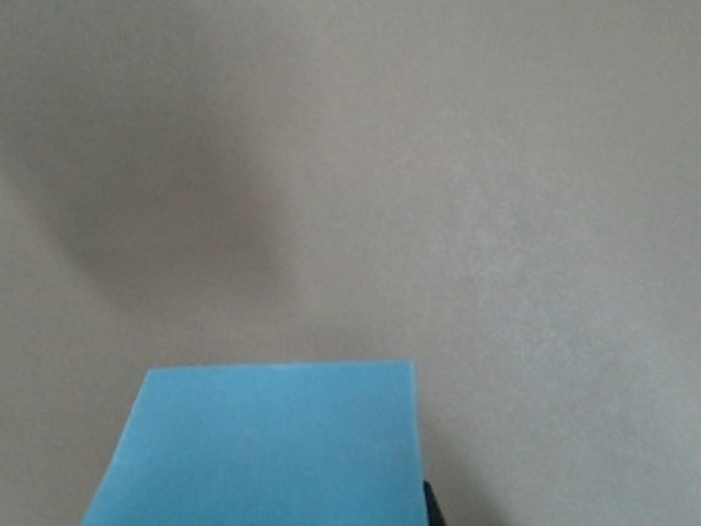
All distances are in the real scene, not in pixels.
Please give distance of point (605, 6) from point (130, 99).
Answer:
Around 16.0 centimeters.
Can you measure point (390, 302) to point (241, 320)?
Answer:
My estimate is 5.5 centimeters.
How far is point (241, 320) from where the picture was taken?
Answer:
I'd say 27.8 centimeters.
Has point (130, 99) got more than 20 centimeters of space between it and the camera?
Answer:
Yep
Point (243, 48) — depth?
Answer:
Depth: 24.9 centimeters.
